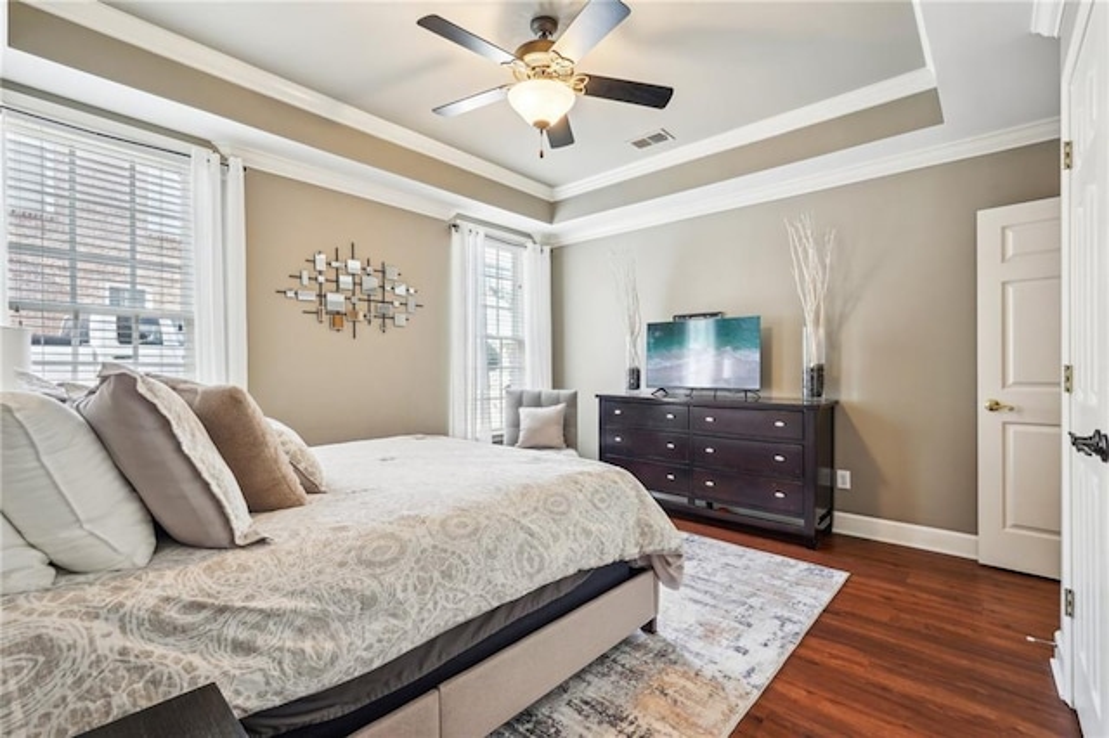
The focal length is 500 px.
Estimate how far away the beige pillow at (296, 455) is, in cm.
179.9
